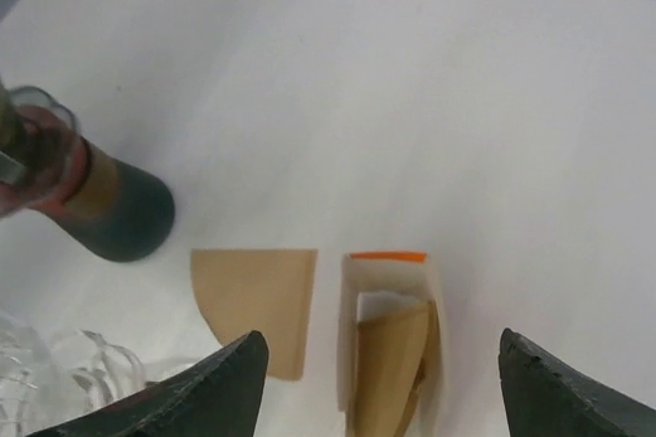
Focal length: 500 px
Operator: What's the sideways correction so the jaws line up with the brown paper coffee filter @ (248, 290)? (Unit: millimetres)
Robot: left by 125
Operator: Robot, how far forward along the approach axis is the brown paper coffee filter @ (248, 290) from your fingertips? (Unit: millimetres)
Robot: 190
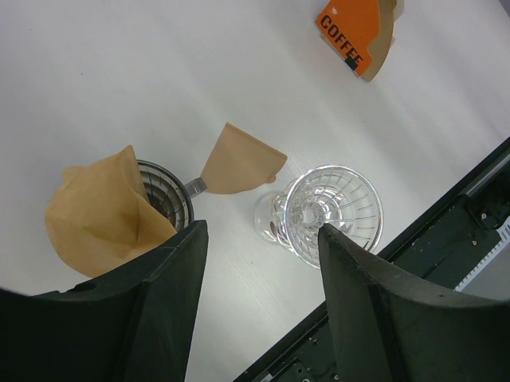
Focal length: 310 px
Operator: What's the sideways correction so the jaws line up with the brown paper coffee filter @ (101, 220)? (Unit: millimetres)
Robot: left by 145
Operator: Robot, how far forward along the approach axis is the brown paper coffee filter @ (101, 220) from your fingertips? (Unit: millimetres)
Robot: 78
